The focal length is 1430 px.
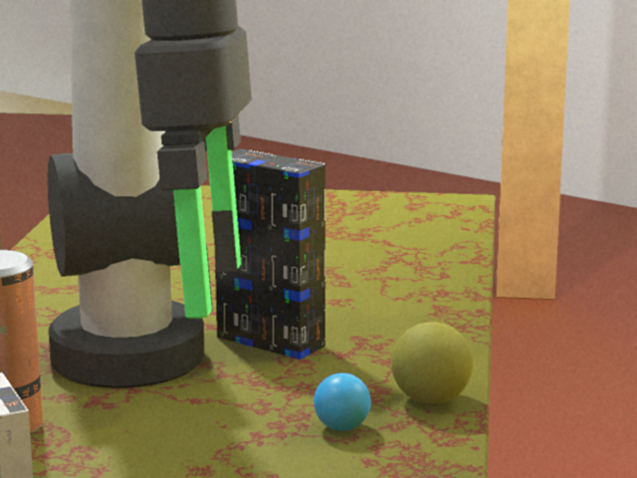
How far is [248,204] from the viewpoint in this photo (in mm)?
1200

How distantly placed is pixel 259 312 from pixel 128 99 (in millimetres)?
236

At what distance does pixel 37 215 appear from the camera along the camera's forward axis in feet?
13.955

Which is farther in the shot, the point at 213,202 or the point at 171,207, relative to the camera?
the point at 171,207

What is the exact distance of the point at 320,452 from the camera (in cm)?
104.0

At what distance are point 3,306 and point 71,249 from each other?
10.9 cm

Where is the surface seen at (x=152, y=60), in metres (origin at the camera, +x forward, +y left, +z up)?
(0.781, 0.090, 0.097)

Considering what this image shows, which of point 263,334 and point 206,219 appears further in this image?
point 206,219

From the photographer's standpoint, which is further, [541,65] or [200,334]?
[541,65]

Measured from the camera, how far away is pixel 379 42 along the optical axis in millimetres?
4770

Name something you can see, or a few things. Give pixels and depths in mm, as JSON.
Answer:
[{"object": "box", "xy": [276, 257], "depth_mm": 1197}]

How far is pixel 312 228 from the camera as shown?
1190mm

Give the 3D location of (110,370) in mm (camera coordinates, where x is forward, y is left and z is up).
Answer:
(1144, 166, -105)

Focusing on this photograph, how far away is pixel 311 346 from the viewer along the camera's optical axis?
1.219 meters

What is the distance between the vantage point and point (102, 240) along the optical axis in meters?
1.124

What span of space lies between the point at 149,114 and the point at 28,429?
250mm

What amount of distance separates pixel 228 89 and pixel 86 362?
0.422 m

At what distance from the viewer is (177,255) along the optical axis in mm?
1158
